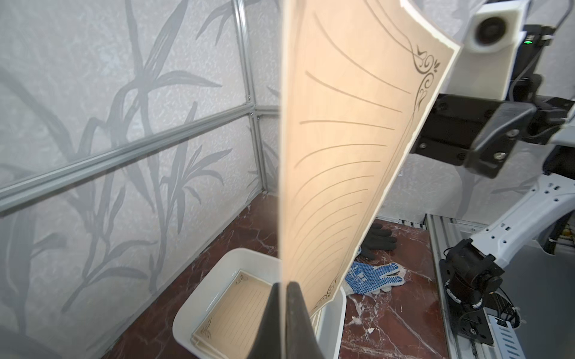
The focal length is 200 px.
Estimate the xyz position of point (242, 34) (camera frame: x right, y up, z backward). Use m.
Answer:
(-0.168, 0.514, -0.767)

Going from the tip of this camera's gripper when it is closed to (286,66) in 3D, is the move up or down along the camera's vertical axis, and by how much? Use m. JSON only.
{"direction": "up", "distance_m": 0.081}

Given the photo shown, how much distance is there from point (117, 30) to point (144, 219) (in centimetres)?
43.2

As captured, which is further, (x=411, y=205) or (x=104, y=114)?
(x=411, y=205)

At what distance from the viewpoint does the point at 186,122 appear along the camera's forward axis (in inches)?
25.10

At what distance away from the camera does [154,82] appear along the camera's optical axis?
1.762 feet

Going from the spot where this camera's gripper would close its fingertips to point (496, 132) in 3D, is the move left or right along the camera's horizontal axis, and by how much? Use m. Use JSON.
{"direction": "right", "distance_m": 0.174}

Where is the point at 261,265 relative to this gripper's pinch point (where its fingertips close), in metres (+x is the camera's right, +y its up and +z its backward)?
(-0.072, -0.188, -0.494)

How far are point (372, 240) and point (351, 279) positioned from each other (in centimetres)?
15.4

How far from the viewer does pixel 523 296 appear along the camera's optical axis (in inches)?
19.62

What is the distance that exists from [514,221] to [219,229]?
33.77 inches

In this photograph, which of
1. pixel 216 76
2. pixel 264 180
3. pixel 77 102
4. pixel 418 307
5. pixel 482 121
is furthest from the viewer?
pixel 264 180

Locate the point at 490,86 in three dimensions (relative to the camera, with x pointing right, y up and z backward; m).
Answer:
(0.208, 0.087, -0.204)

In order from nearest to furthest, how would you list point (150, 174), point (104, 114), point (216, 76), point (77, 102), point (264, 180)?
point (77, 102) < point (104, 114) < point (150, 174) < point (216, 76) < point (264, 180)

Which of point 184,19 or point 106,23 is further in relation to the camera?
point 184,19

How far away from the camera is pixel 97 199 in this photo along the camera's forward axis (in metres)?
0.458

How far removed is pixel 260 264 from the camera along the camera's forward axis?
0.589 metres

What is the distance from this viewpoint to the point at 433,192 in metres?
0.734

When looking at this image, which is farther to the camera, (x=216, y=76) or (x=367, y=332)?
(x=216, y=76)

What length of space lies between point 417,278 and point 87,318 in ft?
2.742

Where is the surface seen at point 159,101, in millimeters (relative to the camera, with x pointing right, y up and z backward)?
(-350, 199, -556)

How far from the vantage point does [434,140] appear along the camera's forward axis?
239 mm

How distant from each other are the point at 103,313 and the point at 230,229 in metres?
0.396

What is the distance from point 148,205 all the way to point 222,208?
30.2 centimetres

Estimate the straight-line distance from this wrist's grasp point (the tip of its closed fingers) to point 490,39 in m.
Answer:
0.260

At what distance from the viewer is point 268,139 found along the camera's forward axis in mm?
950

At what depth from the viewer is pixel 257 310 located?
517 millimetres
